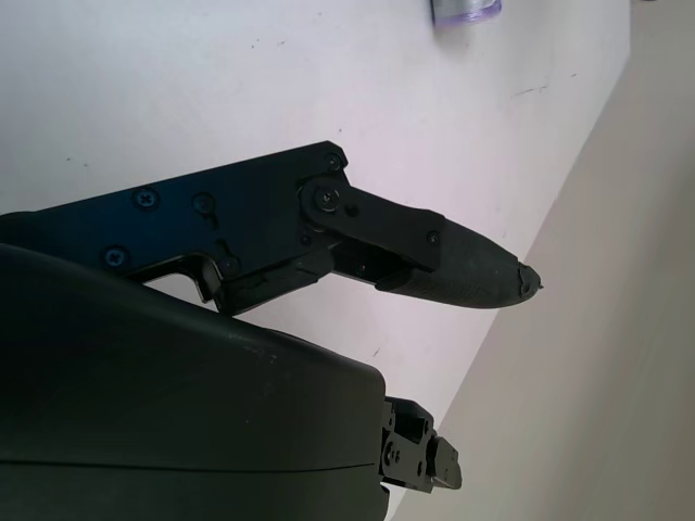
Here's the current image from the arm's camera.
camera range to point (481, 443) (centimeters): 53.9
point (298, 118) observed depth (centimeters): 26.8
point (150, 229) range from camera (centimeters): 7.1
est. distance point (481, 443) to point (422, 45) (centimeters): 46.3
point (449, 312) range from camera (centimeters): 47.1
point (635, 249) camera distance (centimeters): 60.9
